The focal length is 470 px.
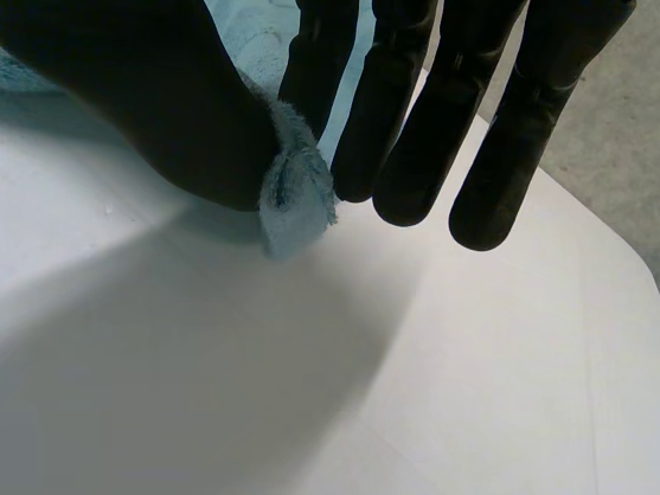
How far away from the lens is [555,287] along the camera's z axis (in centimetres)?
34.4

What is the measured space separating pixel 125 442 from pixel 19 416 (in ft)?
0.079

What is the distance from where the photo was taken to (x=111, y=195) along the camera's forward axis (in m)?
0.164

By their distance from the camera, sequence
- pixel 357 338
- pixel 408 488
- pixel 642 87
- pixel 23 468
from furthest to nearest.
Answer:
pixel 642 87 > pixel 357 338 > pixel 408 488 > pixel 23 468

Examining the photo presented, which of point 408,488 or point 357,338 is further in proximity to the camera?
point 357,338

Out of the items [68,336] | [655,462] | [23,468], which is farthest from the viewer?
[655,462]

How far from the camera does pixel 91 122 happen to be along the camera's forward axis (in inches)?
7.20

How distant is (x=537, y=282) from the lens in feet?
1.081

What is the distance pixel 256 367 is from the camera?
0.497 ft

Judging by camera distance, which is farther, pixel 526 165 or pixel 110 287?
pixel 110 287

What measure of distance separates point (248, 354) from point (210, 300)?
23 mm

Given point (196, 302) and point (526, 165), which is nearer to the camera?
point (526, 165)

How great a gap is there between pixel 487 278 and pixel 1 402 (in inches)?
9.85

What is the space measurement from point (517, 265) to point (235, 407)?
0.820ft

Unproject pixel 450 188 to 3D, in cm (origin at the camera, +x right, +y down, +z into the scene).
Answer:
(9.2, -4.5, 35.5)

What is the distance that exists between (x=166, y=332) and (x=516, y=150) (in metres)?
0.111

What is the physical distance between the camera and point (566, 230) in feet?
1.531

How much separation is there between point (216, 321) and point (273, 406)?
1.30 inches

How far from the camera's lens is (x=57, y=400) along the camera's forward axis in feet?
0.371

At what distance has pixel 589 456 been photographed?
227mm

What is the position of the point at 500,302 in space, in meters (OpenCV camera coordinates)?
(0.102, 0.033, 0.278)

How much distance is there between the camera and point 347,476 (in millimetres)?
144

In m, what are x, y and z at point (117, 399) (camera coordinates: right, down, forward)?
(-0.054, 0.039, 0.121)
